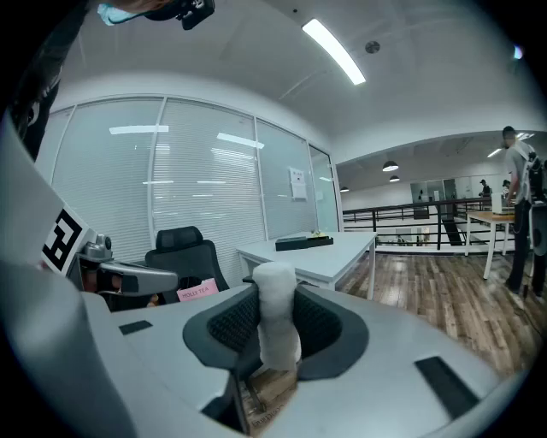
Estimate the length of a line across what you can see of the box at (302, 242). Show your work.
Real size ≈ 45.6 cm
Opposite edges: (275, 245), (333, 239)
Size in pixels = √((333 - 275)² + (245 - 239)²) = 58 px
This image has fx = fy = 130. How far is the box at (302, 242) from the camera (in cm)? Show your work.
Depth = focal length · real size / size in pixels = 130 · 45.6 / 58 = 102.2 cm
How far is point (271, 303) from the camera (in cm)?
9.3
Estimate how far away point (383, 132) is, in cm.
189.4
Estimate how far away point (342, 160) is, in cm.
272.6
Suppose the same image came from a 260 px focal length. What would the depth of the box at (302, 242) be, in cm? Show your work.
Depth = focal length · real size / size in pixels = 260 · 45.6 / 58 = 204.4 cm
